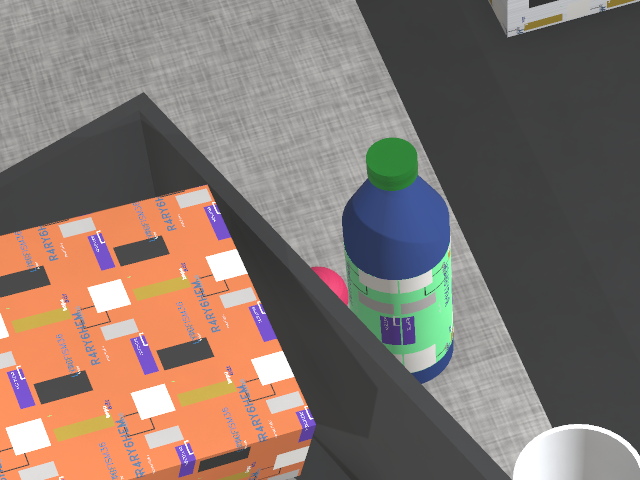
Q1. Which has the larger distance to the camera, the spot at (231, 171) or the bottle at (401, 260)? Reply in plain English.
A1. The spot at (231, 171) sits farther back.

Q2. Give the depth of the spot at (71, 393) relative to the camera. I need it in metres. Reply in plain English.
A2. The spot at (71, 393) sits about 1.19 metres away.

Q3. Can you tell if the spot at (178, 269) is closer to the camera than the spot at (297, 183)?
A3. yes

